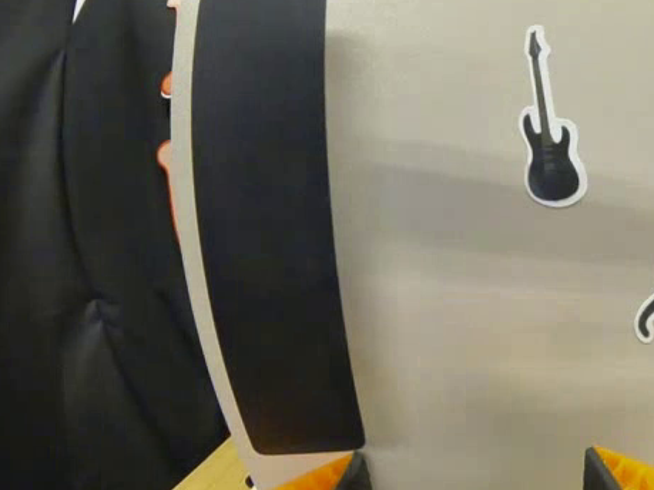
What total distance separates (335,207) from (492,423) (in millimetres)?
88

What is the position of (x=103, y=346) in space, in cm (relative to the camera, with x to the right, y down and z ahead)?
(-33.1, 15.4, 58.5)

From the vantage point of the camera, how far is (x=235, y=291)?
0.398ft

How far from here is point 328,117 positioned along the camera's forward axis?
0.366 ft

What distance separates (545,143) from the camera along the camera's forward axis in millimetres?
108

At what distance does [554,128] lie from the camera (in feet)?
0.351

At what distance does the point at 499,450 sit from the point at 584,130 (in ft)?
0.384

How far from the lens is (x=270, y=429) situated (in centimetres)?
13.1

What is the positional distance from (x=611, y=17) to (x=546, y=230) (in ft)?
0.251

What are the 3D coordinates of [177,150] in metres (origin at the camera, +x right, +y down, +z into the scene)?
(-0.041, -0.028, 0.115)

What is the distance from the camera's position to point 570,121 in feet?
0.348

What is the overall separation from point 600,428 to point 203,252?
141mm

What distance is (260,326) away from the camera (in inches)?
4.85

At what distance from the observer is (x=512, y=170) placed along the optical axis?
110 millimetres

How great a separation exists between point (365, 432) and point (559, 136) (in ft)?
0.371

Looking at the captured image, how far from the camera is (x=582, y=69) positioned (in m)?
0.103

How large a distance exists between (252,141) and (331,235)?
0.111 ft

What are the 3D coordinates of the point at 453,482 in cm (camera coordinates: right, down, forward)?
(3.7, 9.1, 13.1)
